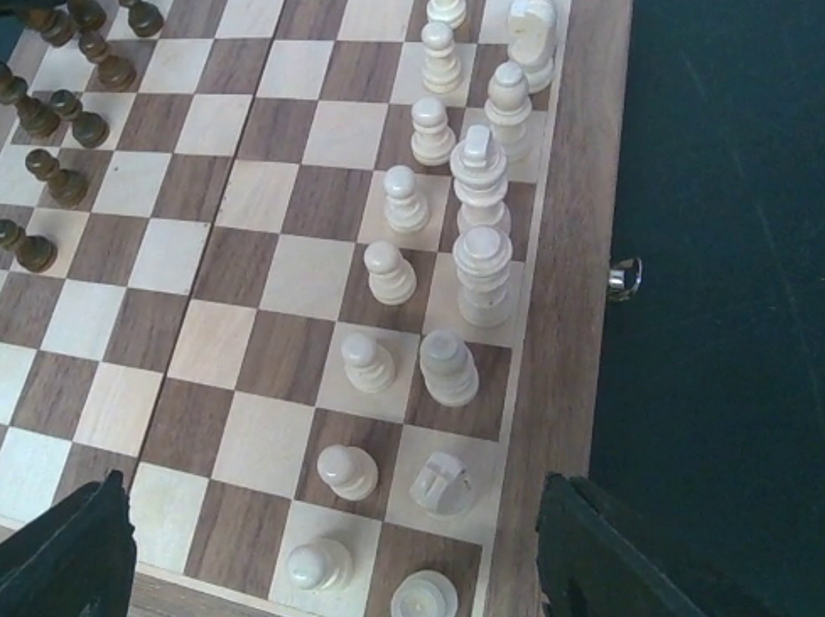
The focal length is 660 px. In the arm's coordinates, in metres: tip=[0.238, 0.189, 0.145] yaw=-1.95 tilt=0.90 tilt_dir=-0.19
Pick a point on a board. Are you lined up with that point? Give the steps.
Board: pixel (171, 359)
Spot straight below the gripper: (421, 550)
Offset right in the image: about -0.086 m
Offset up in the image: about 0.066 m
Image right, in the arm's axes = (cos(yaw), sin(yaw)) = (cos(-1.95), sin(-1.95)) = (-0.370, -0.929)
Image up, in the arm's axes = (-sin(yaw), cos(yaw)) = (0.929, -0.370)
Move = offset right * image right + offset up * image up = -0.086 * (-0.370, -0.929) + 0.066 * (0.929, -0.370) = (0.093, 0.055) m
Target = tip + move = (0.238, 0.189) + (0.093, 0.055) = (0.331, 0.244) m
Length of the move = sqrt(0.093^2 + 0.055^2) = 0.108 m
Lined up (within 0.02 m)? 0.108 >= 0.02, so no
